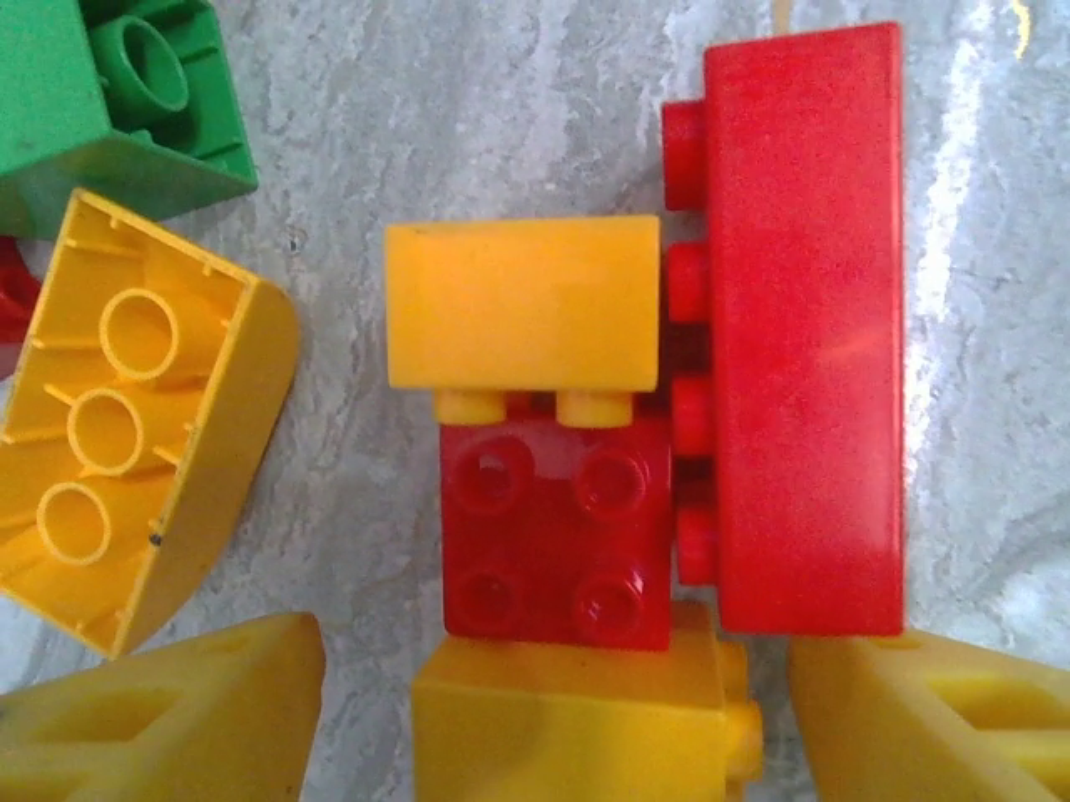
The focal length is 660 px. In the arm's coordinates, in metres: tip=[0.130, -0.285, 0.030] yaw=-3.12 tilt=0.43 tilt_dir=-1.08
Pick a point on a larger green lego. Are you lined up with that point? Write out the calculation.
Larger green lego: at (117, 91)
Where the gripper would land: (552, 648)
Error right in the image ≈ -0.059 m
Error up in the image ≈ 0.079 m
Image right, in the arm's axes = (cos(yaw), sin(yaw)) = (cos(-3.12), sin(-3.12)) = (-1.000, -0.022)
Image up, in the arm's axes = (-sin(yaw), cos(yaw)) = (0.022, -1.000)
Move = error right × image right + error up × image up = -0.059 × (-1.000, -0.022) + 0.079 × (0.022, -1.000) = (0.061, -0.078) m
Goal = tip + move = (0.130, -0.285) + (0.061, -0.078) = (0.191, -0.363) m
Distance to move = √(0.061² + (-0.078)²) = 0.099 m
Lined up (within 0.02 m)? 0.099 ≥ 0.02, so no
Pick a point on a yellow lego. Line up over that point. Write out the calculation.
Yellow lego: at (154, 375)
Where the gripper would land: (552, 648)
Error right in the image ≈ -0.056 m
Error up in the image ≈ 0.039 m
Image right, in the arm's axes = (cos(yaw), sin(yaw)) = (cos(-3.12), sin(-3.12)) = (-1.000, -0.022)
Image up, in the arm's axes = (-sin(yaw), cos(yaw)) = (0.022, -1.000)
Move = error right × image right + error up × image up = -0.056 × (-1.000, -0.022) + 0.039 × (0.022, -1.000) = (0.057, -0.038) m
Goal = tip + move = (0.130, -0.285) + (0.057, -0.038) = (0.187, -0.323) m
Distance to move = √(0.057² + (-0.038)²) = 0.069 m
Lined up to begin with (within 0.02 m)? 0.069 ≥ 0.02, so no
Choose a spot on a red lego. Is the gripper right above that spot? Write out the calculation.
Red lego: at (786, 151)
Where the gripper would land: (552, 648)
Error right in the image ≈ 0.028 m
Error up in the image ≈ 0.062 m
Image right, in the arm's axes = (cos(yaw), sin(yaw)) = (cos(-3.12), sin(-3.12)) = (-1.000, -0.022)
Image up, in the arm's axes = (-sin(yaw), cos(yaw)) = (0.022, -1.000)
Move = error right × image right + error up × image up = 0.028 × (-1.000, -0.022) + 0.062 × (0.022, -1.000) = (-0.027, -0.063) m
Goal = tip + move = (0.130, -0.285) + (-0.027, -0.063) = (0.103, -0.348) m
Distance to move = √((-0.027)² + (-0.063)²) = 0.069 m
Lined up (within 0.02 m)? 0.069 ≥ 0.02, so no
